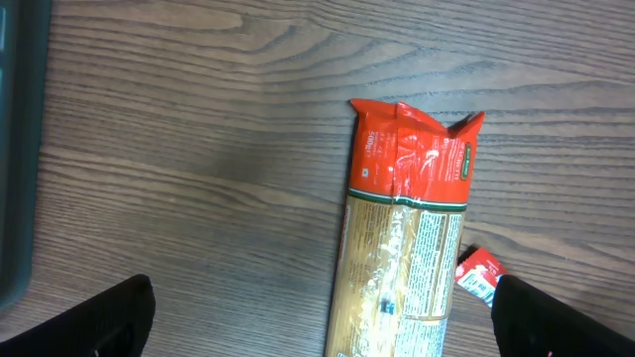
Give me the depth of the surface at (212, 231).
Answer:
approximately 253 millimetres
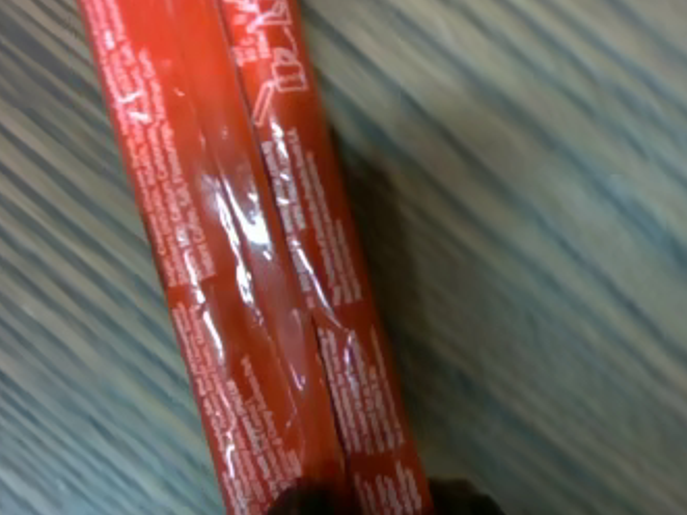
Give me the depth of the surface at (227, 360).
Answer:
approximately 92 millimetres
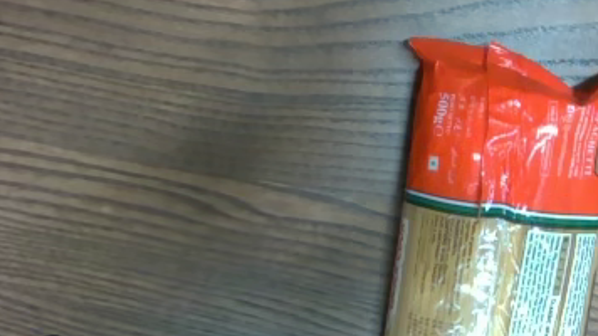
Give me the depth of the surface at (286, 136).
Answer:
approximately 247 millimetres
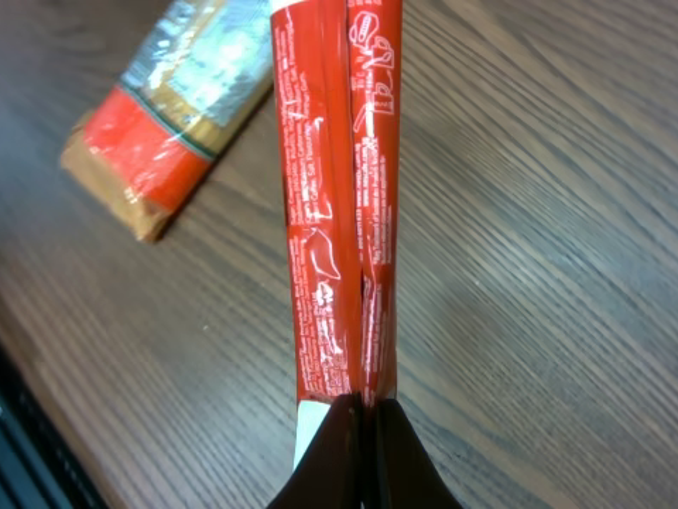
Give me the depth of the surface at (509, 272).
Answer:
approximately 226 millimetres
